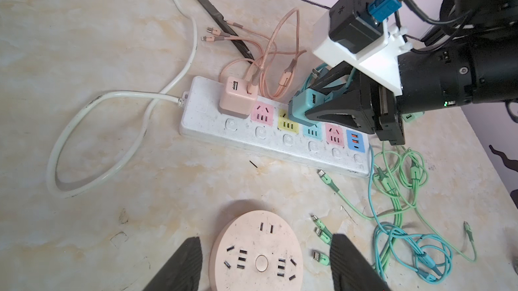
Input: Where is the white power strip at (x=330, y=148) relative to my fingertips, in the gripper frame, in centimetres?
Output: 10.3 right, 9.7 down, 22.6 forward
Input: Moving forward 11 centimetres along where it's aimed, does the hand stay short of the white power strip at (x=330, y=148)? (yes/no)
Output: Yes
